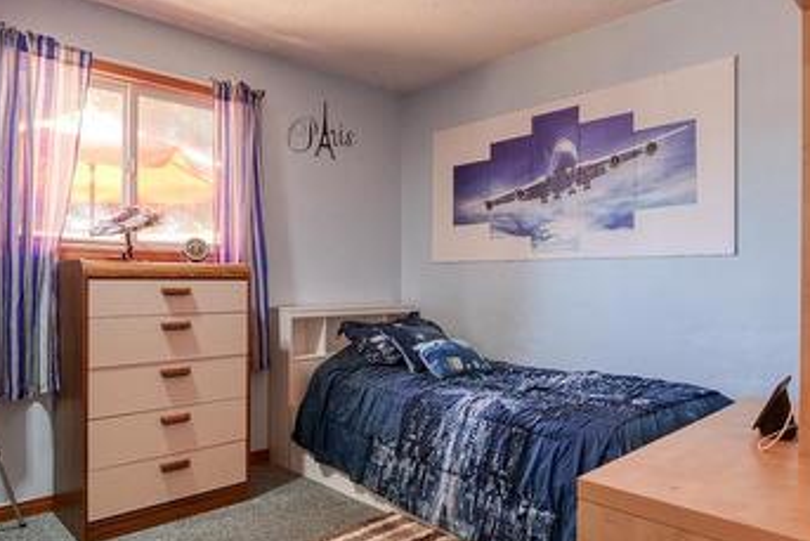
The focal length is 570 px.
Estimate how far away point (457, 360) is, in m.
2.922
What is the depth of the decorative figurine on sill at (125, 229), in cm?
264.6
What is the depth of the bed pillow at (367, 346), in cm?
309.6
